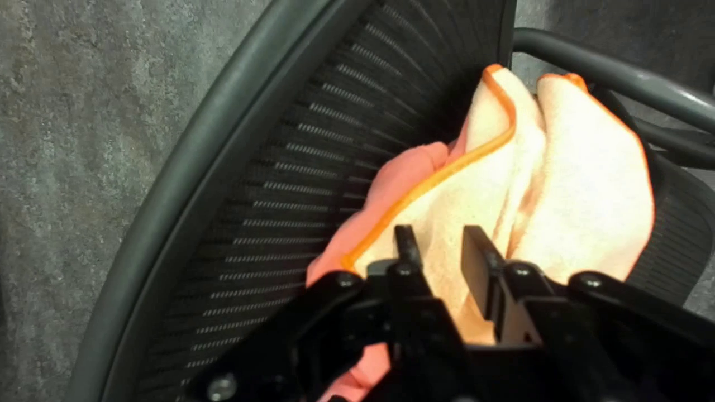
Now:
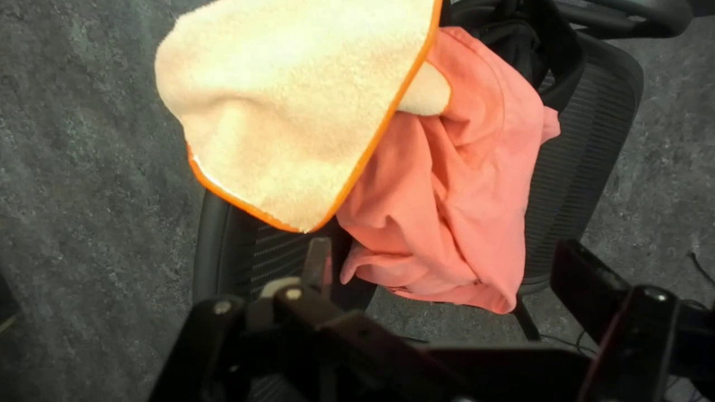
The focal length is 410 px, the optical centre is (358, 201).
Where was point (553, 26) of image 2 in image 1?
hidden
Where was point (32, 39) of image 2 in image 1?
[98, 66]
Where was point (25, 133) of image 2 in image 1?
[66, 149]
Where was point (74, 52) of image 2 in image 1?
[132, 83]
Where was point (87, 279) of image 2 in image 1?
[79, 306]
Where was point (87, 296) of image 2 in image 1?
[74, 324]
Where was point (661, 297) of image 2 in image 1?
on the gripper
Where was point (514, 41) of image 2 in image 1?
hidden
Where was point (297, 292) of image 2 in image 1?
on the gripper
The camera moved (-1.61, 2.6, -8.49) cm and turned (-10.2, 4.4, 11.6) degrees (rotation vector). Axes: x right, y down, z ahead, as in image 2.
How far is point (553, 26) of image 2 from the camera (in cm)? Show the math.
Same point in image 1: hidden, so can't triangulate
Depth ≈ 56.1 cm
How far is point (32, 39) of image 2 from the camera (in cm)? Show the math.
Same point in image 1: (98, 66)
Lens distortion: small
Without the rotation = (98, 66) rotated by (10.2, -4.4, -11.6) degrees = (-2, 37)
Shift in x = -2 - 32 = -34 px
Pixels from centre = -2 - 358 = -360 px
Depth = (focal length * move right - pixels from centre * move ahead) / shift = (410 * (-1.61) - (-360) * (-8.49)) / (-34) = (-660.1 - 3056.4) / (-34) = -3716.5 / (-34) = 109.3 cm
